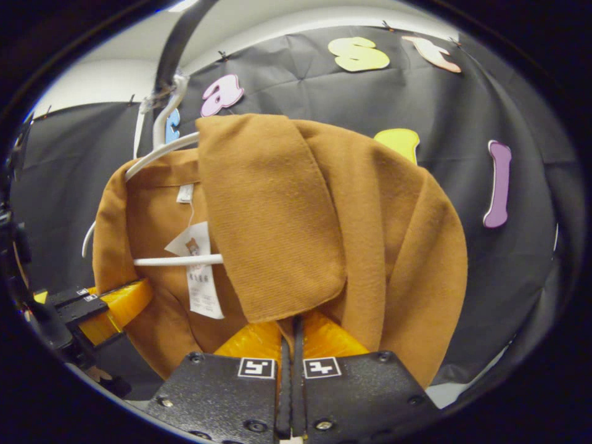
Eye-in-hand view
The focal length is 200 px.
What distance is the surface at column 341, row 107 from the camera at?
Approximately 479 mm.

Would you say the surface at column 371, row 333 lies more than 40 mm from where the camera is?
Yes.

Quick one: depth of the surface at column 214, row 126?
Approximately 92 mm.

i need the depth for the surface at column 374, row 202
Approximately 90 mm.

Let me know whether the surface at column 217, row 212 is farther from the camera than 110 mm.
No.

